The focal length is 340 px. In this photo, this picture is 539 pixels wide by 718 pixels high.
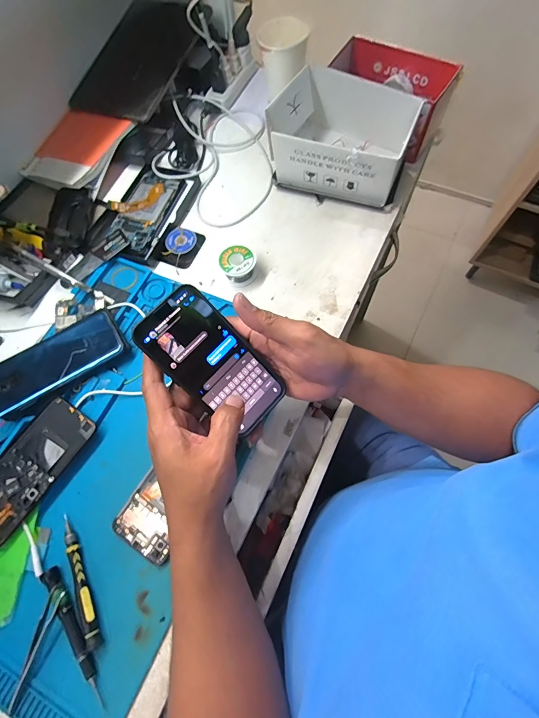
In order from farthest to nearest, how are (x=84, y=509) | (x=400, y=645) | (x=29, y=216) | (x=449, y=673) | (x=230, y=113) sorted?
1. (x=230, y=113)
2. (x=29, y=216)
3. (x=84, y=509)
4. (x=400, y=645)
5. (x=449, y=673)

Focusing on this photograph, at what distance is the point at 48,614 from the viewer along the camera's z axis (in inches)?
13.36

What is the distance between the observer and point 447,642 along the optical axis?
0.661 feet

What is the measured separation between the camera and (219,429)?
0.283 meters

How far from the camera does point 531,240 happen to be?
43.82 inches

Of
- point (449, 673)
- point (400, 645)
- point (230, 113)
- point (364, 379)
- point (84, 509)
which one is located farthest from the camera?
point (230, 113)

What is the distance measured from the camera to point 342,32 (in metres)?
1.381

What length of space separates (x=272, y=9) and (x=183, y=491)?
1.902 metres

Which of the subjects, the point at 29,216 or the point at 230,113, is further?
the point at 230,113

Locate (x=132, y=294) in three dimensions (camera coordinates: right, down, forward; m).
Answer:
(-0.194, -0.092, 0.489)

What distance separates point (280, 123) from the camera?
0.496 meters

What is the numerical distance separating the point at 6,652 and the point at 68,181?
1.931ft

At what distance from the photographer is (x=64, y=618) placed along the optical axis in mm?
341

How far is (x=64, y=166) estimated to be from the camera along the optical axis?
556 millimetres

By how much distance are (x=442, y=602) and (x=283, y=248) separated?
1.450 feet

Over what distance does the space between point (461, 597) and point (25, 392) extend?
466 mm

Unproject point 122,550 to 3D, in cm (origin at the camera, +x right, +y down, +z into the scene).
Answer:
(-15.7, 20.6, 37.0)

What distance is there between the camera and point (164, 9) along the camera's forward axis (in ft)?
2.073

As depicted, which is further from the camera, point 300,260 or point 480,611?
point 300,260

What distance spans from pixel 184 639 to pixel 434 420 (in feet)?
0.998

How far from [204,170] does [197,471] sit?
0.516m

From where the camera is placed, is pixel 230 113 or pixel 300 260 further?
pixel 230 113

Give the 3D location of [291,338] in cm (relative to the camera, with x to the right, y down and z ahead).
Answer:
(1.9, -1.8, 29.8)
